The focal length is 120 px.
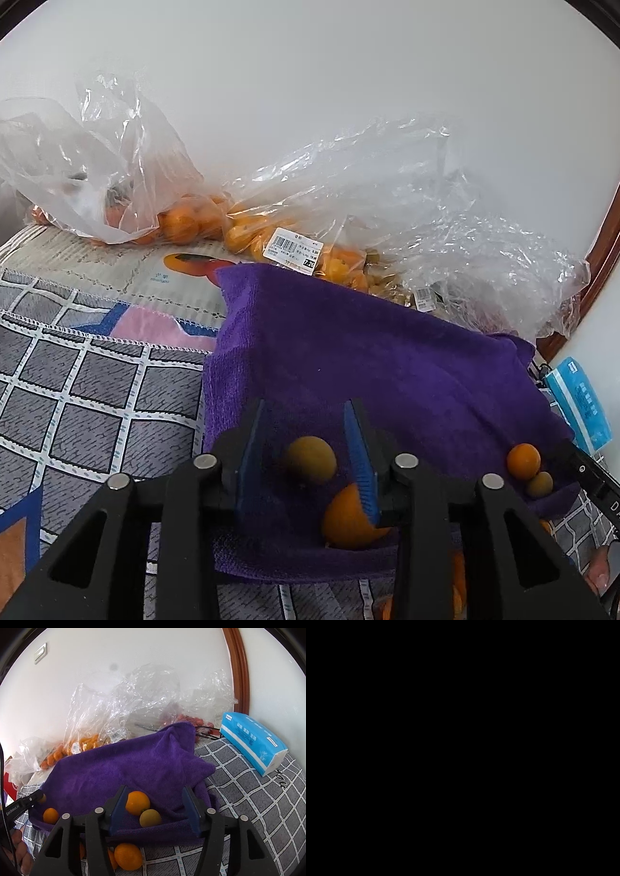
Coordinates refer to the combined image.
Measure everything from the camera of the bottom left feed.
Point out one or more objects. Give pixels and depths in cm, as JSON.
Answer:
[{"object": "blue tissue pack", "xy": [252, 742], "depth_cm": 15.6}, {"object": "purple cloth", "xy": [124, 769], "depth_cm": 23.0}, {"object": "yellowish fruit", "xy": [150, 817], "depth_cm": 12.1}]

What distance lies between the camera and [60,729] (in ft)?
1.21

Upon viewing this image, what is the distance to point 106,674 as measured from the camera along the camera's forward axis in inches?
11.65

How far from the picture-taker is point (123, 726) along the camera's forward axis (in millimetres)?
282

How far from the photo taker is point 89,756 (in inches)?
10.35

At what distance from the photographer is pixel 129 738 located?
28.8cm

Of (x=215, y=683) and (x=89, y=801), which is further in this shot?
(x=215, y=683)

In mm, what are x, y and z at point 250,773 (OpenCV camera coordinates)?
(162, 26, 151)

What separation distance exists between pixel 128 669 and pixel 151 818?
0.41 metres

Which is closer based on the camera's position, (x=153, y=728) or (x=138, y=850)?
(x=138, y=850)

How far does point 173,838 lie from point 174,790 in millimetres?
79

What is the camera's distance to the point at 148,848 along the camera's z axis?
0.363 feet

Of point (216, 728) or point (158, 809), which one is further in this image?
point (216, 728)

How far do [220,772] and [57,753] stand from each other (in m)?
0.51

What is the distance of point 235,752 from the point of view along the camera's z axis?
0.19 meters

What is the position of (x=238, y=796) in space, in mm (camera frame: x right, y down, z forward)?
(123, 57, 136)

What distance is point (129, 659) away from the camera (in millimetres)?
277

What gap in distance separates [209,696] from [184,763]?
0.26m
